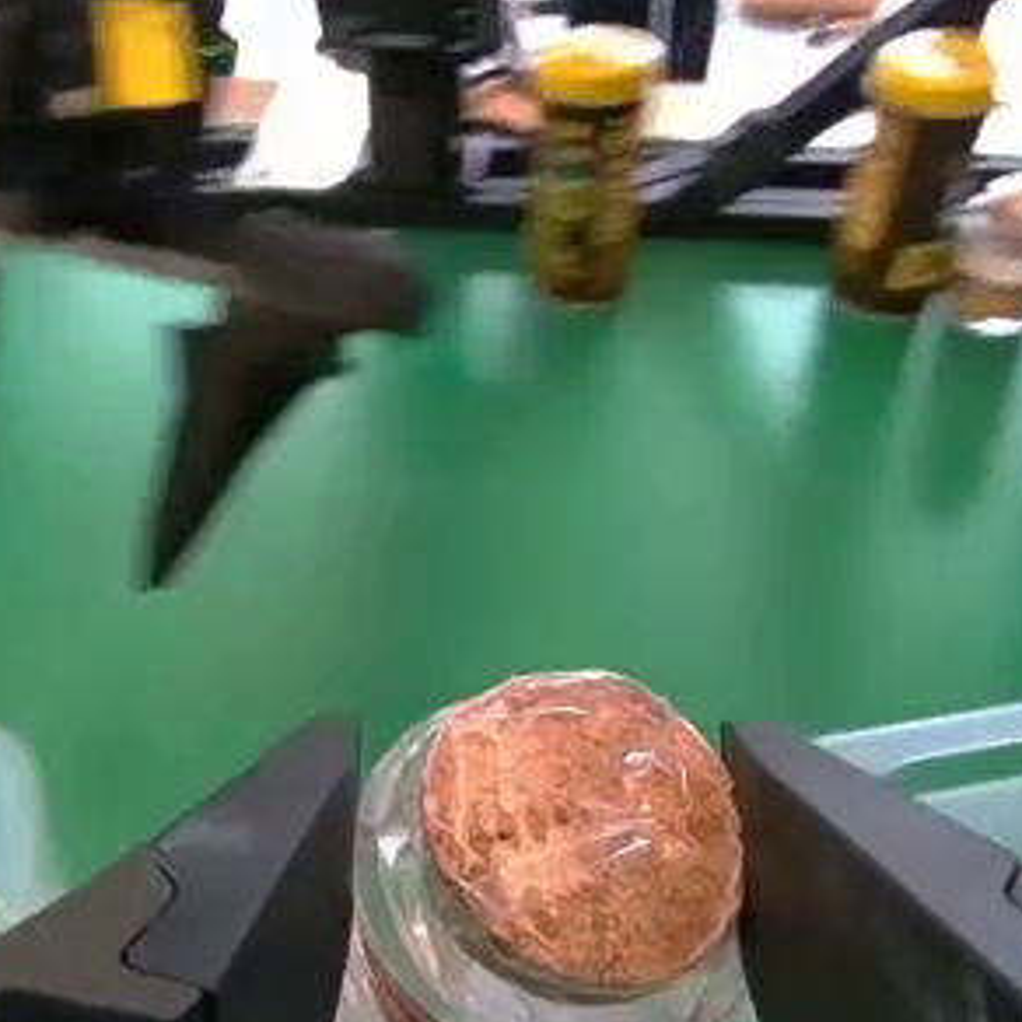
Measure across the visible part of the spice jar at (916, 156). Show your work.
True size ≈ 11.3 cm
Edge pixels: (887, 314), (940, 32)
Apparent size = √((940 − 887)² + (314 − 32)²) = 287 px
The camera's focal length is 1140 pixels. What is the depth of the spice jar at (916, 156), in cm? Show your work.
Distance from the camera = focal length × true size / apparent size = 1140 × 11.3 / 287 = 44.9 cm
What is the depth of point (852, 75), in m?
0.486
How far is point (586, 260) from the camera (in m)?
0.497
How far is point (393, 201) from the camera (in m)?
0.559
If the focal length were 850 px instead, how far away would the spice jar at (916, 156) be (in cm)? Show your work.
Distance from the camera = focal length × true size / apparent size = 850 × 11.3 / 287 = 33.5 cm
